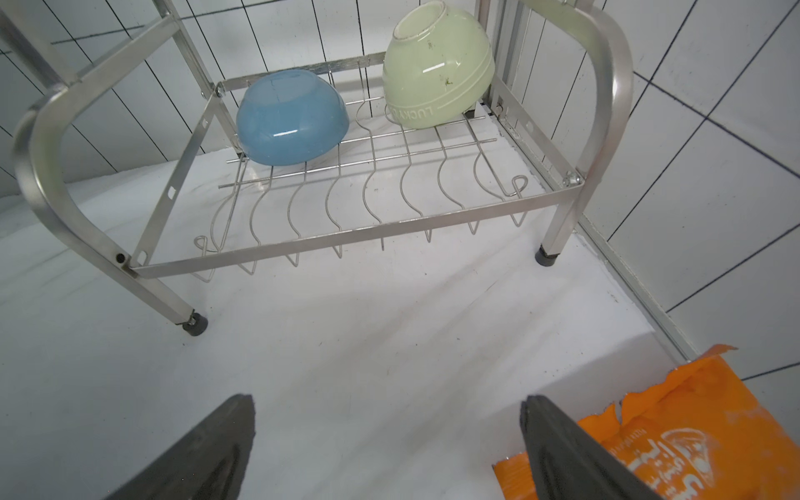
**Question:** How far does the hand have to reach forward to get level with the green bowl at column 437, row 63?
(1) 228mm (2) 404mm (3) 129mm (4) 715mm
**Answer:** 1

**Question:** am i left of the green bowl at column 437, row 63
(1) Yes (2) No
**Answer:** 1

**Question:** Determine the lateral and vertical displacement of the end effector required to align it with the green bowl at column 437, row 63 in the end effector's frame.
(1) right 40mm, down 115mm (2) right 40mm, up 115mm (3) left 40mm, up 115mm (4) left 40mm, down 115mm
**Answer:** 2

